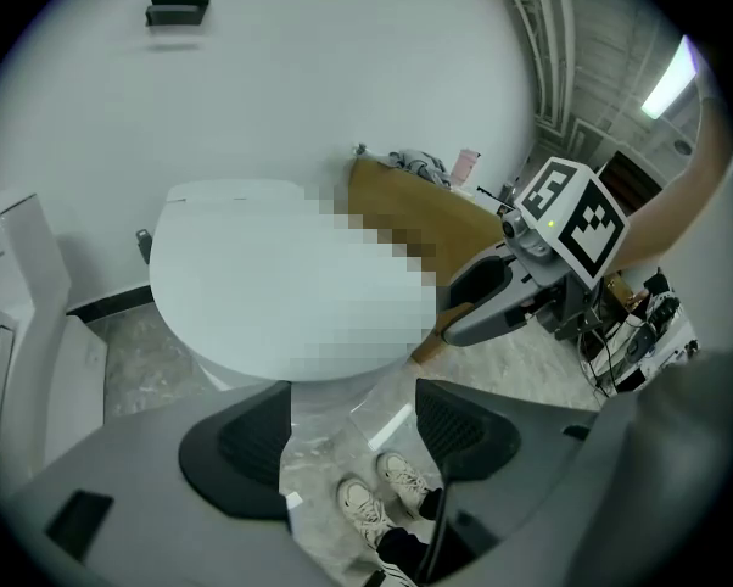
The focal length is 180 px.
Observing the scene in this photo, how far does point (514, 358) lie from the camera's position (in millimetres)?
1070

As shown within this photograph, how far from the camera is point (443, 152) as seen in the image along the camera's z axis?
3.665 ft

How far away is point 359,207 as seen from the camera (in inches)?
32.95

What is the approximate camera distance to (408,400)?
0.66 m

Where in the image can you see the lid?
[273,290]

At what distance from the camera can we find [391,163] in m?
0.65

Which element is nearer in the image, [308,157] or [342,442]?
[342,442]

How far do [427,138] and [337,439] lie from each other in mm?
1591

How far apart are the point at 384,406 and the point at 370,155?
1038 mm

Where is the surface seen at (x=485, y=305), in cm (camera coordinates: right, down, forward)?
(10.3, 1.0, 14.5)

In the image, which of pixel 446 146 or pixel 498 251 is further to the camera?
pixel 446 146

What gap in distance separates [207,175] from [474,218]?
901mm

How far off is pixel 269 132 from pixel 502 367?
1.66 m

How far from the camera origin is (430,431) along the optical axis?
7.8 cm

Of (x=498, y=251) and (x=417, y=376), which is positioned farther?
(x=417, y=376)

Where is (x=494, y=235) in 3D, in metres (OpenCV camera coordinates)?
(0.376, -0.168, 0.467)

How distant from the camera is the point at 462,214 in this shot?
1.739ft

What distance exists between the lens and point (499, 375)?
90.8cm
